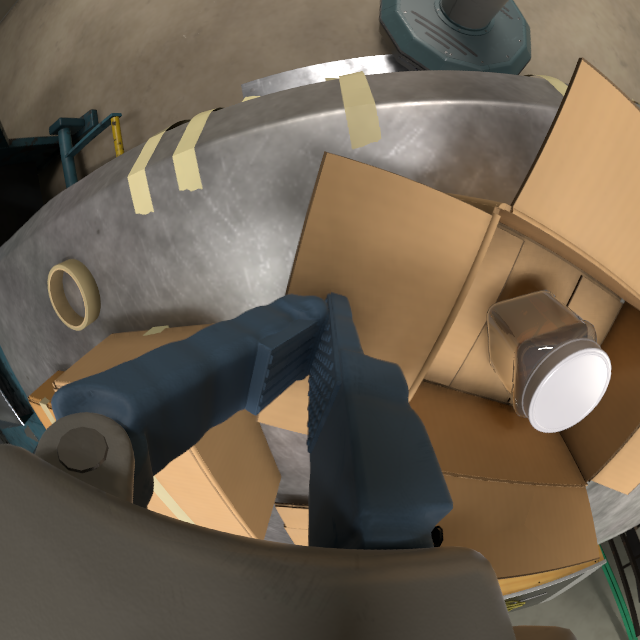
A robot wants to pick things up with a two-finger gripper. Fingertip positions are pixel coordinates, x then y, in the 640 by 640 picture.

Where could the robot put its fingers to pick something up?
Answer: [[83, 308], [90, 333]]

